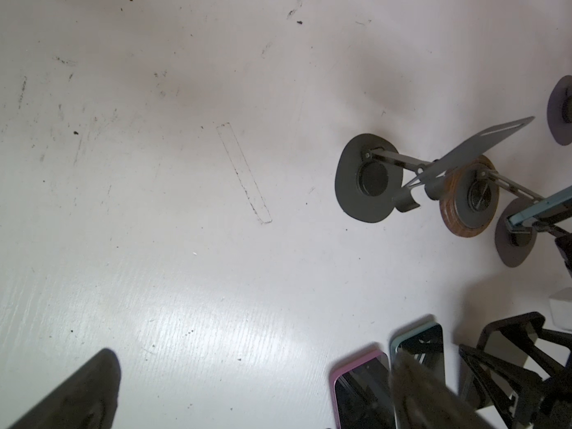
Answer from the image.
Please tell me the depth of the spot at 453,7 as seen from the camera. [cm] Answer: 31.8 cm.
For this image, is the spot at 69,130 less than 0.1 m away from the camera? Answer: No.
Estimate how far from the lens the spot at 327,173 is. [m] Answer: 0.270 m.
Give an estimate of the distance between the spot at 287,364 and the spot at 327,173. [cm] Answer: 17.9 cm.
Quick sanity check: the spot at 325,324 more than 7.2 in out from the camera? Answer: Yes.
